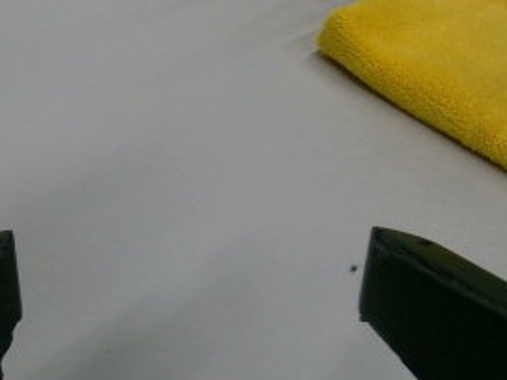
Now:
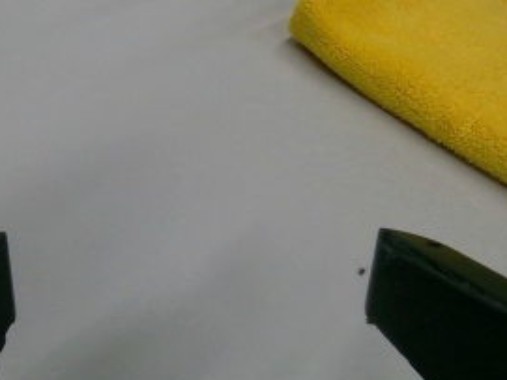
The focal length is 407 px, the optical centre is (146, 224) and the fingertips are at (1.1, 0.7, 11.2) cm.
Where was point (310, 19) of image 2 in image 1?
[341, 34]
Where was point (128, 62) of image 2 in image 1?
[160, 70]
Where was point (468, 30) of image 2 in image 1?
[491, 43]
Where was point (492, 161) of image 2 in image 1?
out of view
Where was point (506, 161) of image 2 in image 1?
out of view
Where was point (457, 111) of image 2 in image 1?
[492, 119]
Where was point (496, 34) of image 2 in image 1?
out of view
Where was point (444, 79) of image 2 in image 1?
[476, 89]
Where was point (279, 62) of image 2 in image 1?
[307, 73]
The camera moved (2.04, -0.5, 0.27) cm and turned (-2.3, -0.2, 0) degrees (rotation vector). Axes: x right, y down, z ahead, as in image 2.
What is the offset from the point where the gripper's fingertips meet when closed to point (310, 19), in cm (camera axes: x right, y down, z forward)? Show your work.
In image 1: (341, 34)
Lens distortion: small
Corrected for the turn = (341, 34) rotated by (2.3, 0.2, 0) degrees = (347, 13)
Shift in x = 347 − 310 = 37 px
Pixels from centre = 347 − 146 = 201 px
Depth = (focal length × move right − pixels from centre × move ahead) / shift = (407 × 2.04 − 201 × 0.27) / 37 = (830.28 − 54.27) / 37 = 776.01 / 37 = 21.0 cm
Right of the camera ≈ 8.6 cm
Down from the camera ≈ -10.7 cm
From the fingertips = (right, down, depth) − fingertips = (8.6, -10.7, 21.0) − (1.1, 0.7, 11.2) = (7.5, -11.4, 9.8) cm
Would closing now pinch that exact spot? no
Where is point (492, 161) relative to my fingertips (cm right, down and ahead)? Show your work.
In image 1: out of view, so can't triangulate
Depth ≈ 17.1 cm
Right of the camera ≈ 14.8 cm
Down from the camera ≈ -2.6 cm
From the fingertips = (right, down, depth) − fingertips = (14.8, -2.6, 17.1) − (1.1, 0.7, 11.2) = (13.7, -3.3, 5.9) cm
Would closing now pinch that exact spot? no
